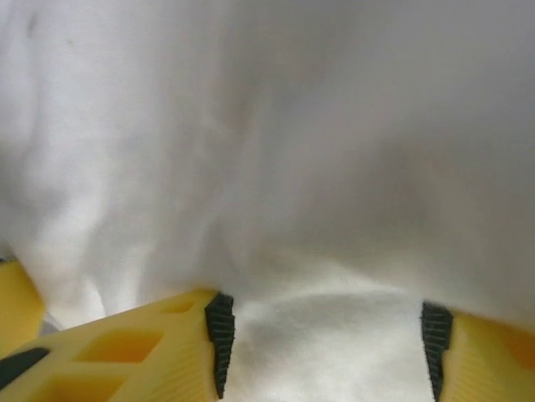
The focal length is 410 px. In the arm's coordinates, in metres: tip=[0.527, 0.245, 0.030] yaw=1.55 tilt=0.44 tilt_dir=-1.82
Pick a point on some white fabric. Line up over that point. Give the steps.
White fabric: at (331, 118)
Going straight down, the gripper lands at: (341, 289)
Error right in the picture ≈ -0.005 m
Error up in the picture ≈ 0.042 m
Picture right, in the arm's axes = (cos(yaw), sin(yaw)) = (cos(1.55), sin(1.55)) = (0.021, 1.000)
Picture up, in the arm's axes = (-sin(yaw), cos(yaw)) = (-1.000, 0.021)
Move = error right * picture right + error up * picture up = -0.005 * (0.021, 1.000) + 0.042 * (-1.000, 0.021) = (-0.042, -0.004) m
Goal = tip + move = (0.527, 0.245) + (-0.042, -0.004) = (0.485, 0.241) m
Distance to move = sqrt((-0.042)^2 + (-0.004)^2) = 0.042 m
Lined up before moving (within 0.02 m)? 0.042 >= 0.02, so no
